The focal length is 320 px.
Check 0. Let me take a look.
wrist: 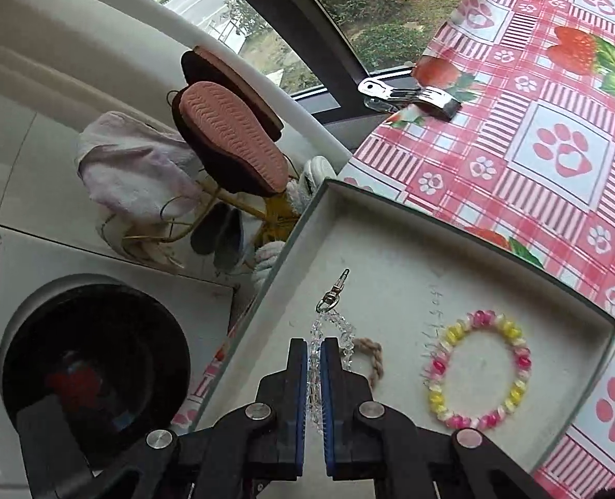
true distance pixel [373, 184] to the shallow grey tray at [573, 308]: 17.1 centimeters
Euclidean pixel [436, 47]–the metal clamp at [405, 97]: 6.1 centimeters
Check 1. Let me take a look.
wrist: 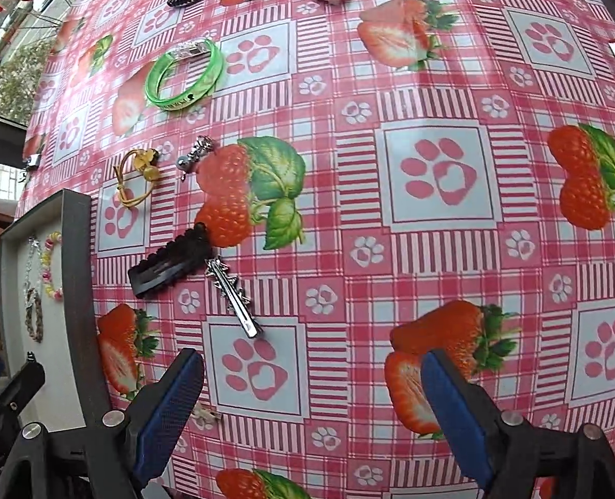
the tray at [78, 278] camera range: 24.1 centimeters
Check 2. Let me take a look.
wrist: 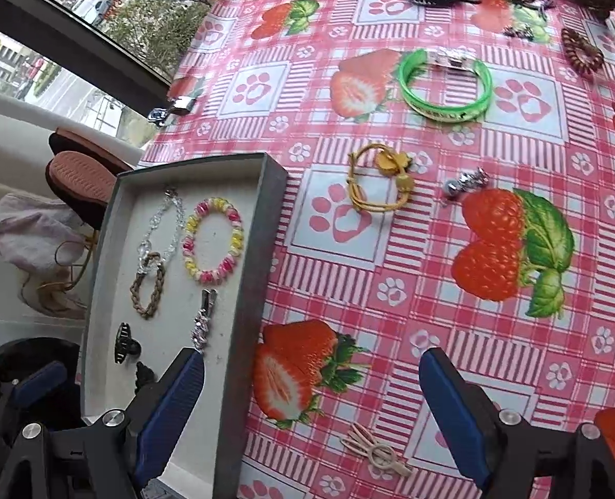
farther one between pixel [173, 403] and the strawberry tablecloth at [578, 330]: The strawberry tablecloth at [578, 330]
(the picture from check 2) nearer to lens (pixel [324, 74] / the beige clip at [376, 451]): The beige clip at [376, 451]
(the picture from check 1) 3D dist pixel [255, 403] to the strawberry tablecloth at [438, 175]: 19.6 centimeters
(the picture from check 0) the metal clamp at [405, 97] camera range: 25.5 centimeters
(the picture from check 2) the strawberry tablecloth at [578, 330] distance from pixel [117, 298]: 43.2 centimeters
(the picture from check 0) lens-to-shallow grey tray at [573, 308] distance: 12.9 centimeters
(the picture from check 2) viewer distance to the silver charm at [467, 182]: 19.7 centimeters
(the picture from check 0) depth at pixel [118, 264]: 68.5 centimeters
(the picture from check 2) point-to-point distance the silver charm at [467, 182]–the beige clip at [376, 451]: 19.6 centimeters
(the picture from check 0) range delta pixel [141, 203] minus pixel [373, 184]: 21.6 centimeters
